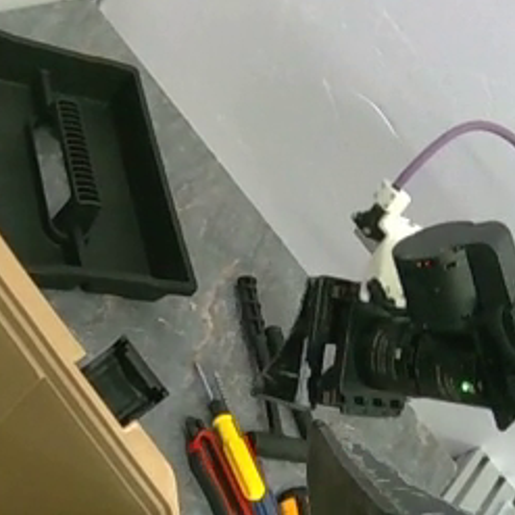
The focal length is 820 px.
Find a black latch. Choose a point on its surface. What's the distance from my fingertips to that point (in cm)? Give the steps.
Where the fingertips would meet: pixel (141, 446), depth: about 14.9 cm
Black latch: pixel (119, 372), depth: about 54.4 cm
Forward = object depth - fingertip depth = 54.4 - 14.9 = 39.5 cm
Right of the fingertips: about -2.0 cm
Down from the fingertips: about 0.3 cm
Distance = sqrt(forward^2 + right^2 + down^2) = sqrt(39.5^2 + (-2.0)^2 + 0.3^2) = 39.6 cm
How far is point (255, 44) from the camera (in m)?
0.919
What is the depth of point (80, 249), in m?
0.757
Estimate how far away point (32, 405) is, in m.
0.506
